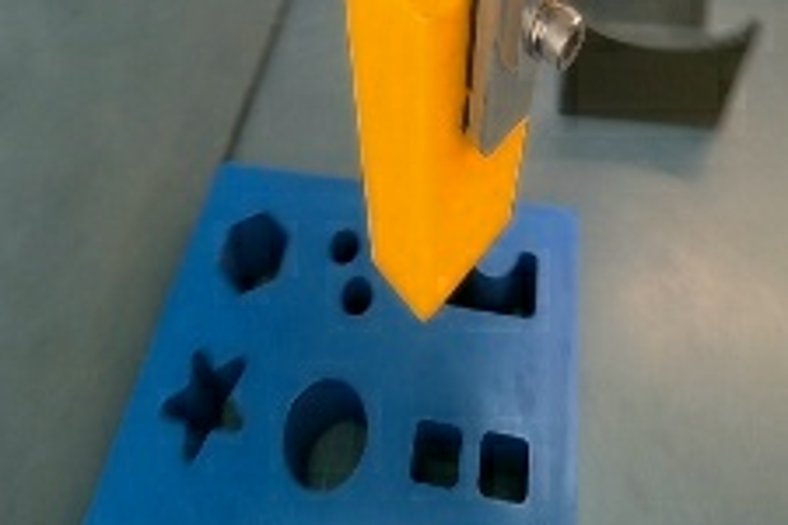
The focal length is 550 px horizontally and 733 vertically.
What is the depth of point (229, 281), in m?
0.32
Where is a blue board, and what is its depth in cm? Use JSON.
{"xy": [292, 432], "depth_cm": 28.7}
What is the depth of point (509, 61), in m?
0.12
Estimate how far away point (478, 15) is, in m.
0.12
